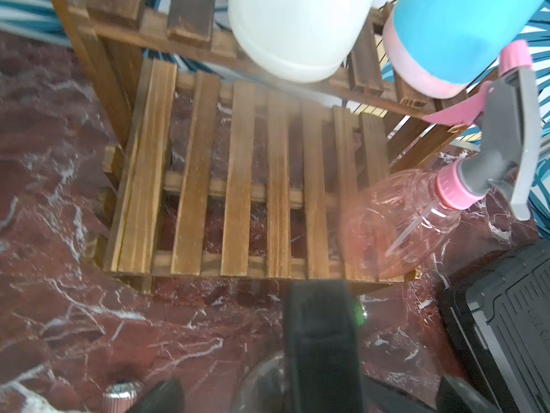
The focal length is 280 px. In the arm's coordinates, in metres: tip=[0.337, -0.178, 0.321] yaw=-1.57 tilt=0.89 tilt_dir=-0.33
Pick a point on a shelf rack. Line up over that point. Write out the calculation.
Shelf rack: pixel (239, 178)
Spot straight below the gripper: (221, 356)
Offset right in the picture ≈ -0.014 m, after correcting for the viewing angle (in raw pixels, the point is right of the landing spot)
Offset up in the picture ≈ 0.160 m
Picture right, in the arm's axes = (cos(yaw), sin(yaw)) = (cos(-1.57), sin(-1.57)) = (0.001, -1.000)
Picture up, in the arm's axes = (-sin(yaw), cos(yaw)) = (1.000, 0.001)
Move = offset right · picture right + offset up · picture up = -0.014 · (0.001, -1.000) + 0.160 · (1.000, 0.001) = (0.160, 0.014) m
Goal = tip + move = (0.337, -0.178) + (0.160, 0.014) = (0.497, -0.164) m
Distance to move = √(0.160² + 0.014²) = 0.161 m
Lined up to begin with (within 0.02 m)? 0.161 ≥ 0.02, so no
